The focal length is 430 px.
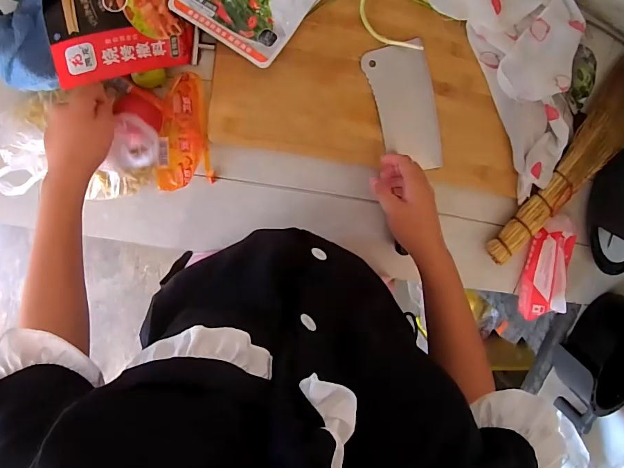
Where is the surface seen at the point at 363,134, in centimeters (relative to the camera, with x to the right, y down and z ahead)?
(7.3, -13.1, 55.7)

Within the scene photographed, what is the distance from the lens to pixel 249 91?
0.513 meters

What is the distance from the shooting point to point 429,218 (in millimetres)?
482

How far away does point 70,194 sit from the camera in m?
0.362

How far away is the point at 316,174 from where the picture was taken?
0.575 m

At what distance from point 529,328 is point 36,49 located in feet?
3.666

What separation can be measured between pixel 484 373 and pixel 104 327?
158.4 cm

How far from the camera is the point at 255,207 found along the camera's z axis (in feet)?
1.944

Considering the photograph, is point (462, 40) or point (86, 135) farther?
point (462, 40)

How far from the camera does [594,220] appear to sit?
2.219 feet

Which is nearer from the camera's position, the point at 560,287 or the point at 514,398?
the point at 514,398

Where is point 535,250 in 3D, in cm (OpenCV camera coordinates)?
(39.4, 2.5, 66.3)

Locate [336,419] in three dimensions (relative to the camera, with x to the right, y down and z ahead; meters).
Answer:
(0.017, 0.098, 0.212)

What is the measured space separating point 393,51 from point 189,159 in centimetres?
30.8

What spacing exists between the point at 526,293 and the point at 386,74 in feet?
1.493

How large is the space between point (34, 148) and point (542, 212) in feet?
2.447

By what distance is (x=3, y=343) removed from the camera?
0.819 ft

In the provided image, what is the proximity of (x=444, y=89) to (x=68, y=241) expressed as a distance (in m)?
0.507

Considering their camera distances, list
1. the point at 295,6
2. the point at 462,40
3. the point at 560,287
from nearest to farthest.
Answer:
the point at 295,6
the point at 462,40
the point at 560,287

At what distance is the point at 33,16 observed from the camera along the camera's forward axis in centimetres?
39.0

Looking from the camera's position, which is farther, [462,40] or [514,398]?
[462,40]

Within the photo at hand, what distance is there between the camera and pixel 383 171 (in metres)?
0.561

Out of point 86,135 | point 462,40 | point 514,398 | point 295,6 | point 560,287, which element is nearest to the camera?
point 514,398
